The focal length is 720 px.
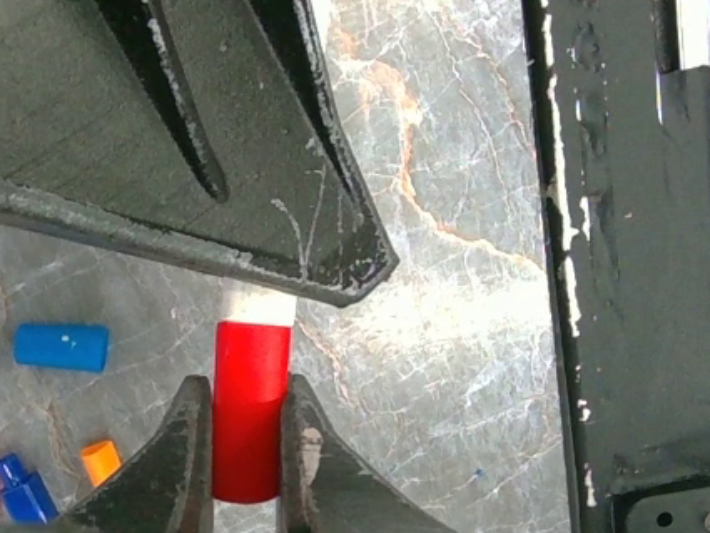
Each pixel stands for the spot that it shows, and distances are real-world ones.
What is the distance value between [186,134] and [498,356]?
20.3 centimetres

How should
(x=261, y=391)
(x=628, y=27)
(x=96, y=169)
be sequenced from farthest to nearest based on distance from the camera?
(x=628, y=27)
(x=261, y=391)
(x=96, y=169)

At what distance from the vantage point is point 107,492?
0.277 feet

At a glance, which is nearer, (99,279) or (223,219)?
(223,219)

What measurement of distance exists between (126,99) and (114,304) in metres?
0.174

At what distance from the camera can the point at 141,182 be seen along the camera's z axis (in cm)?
9.6

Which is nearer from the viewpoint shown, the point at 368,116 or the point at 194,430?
the point at 194,430

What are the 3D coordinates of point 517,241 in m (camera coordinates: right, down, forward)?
(0.058, -0.009, 0.276)

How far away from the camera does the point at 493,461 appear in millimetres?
284

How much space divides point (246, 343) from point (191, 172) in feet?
0.102

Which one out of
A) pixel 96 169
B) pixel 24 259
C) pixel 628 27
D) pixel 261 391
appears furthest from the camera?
pixel 628 27

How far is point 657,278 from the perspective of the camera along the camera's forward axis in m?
0.284

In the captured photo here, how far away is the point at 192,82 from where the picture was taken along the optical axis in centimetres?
10.0

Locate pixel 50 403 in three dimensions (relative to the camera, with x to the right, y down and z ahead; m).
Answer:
(-0.113, 0.051, 0.254)

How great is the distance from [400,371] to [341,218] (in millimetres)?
160

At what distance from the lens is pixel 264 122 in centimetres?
11.0

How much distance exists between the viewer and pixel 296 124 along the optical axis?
114 mm

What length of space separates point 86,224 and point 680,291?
0.251 m

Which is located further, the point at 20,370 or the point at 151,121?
the point at 20,370

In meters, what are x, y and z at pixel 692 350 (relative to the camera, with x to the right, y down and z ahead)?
(0.125, 0.032, 0.288)

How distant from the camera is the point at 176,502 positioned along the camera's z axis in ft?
0.267

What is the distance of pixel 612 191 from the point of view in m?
0.279

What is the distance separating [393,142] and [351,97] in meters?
0.022
